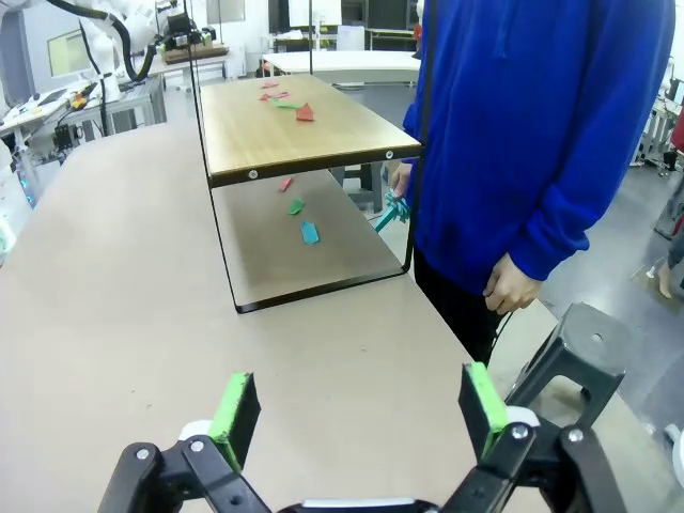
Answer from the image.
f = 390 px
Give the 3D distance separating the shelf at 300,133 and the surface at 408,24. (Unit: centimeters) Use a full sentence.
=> The actual distance between the shelf at 300,133 and the surface at 408,24 is close to 738.8 cm.
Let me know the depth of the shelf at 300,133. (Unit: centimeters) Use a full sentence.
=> The z-distance from the camera to the shelf at 300,133 is 37.6 cm.
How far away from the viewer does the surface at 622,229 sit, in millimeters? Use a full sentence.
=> The surface at 622,229 appears at a camera distance of 2224 mm.
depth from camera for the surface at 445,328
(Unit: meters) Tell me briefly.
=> The surface at 445,328 sits 0.390 m from the camera.
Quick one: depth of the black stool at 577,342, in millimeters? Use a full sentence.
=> From where the picture was taken, the black stool at 577,342 is about 922 mm away.
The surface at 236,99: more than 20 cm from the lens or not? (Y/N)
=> Y
